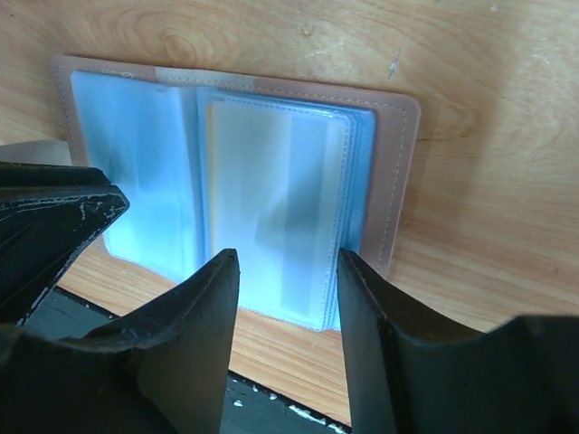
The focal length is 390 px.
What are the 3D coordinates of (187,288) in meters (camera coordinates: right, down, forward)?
(-0.027, 0.019, 0.103)

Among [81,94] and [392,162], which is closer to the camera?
[392,162]

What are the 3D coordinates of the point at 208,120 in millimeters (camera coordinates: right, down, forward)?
(-31, -37, 147)

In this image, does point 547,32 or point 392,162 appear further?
point 392,162

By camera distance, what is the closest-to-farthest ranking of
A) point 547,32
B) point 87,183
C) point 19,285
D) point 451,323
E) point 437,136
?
point 451,323 → point 547,32 → point 437,136 → point 19,285 → point 87,183

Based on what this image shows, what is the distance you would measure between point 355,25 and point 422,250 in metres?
0.08

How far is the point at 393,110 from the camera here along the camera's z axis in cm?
12.9

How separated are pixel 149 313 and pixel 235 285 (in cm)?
5.6

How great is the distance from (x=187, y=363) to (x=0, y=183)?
12.2cm

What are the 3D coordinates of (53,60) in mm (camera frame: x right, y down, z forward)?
(-108, -72, 174)

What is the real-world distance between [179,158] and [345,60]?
78 millimetres

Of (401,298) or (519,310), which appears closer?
(401,298)

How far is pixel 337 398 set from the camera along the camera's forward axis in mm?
199

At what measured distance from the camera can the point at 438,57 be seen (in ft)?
0.39

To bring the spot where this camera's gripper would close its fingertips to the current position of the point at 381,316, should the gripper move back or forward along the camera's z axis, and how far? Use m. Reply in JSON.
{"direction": "back", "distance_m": 0.066}

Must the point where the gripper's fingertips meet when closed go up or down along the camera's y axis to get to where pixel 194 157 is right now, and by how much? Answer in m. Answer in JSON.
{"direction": "up", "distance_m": 0.042}

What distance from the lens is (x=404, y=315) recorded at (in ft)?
0.28

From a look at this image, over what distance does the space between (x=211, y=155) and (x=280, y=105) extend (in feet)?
0.12

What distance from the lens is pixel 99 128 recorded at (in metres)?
0.17

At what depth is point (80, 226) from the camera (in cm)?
16.0

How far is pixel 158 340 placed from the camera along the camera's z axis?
6.7 centimetres

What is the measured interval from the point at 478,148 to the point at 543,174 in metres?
0.02

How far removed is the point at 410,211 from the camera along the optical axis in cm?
14.2

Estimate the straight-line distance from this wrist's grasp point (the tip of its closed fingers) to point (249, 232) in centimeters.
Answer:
1.9

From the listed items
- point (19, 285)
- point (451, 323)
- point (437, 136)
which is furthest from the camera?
point (19, 285)

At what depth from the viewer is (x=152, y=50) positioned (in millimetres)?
154

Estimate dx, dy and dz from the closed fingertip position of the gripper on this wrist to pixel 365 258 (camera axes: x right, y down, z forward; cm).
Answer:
(3.7, -0.1, 0.5)
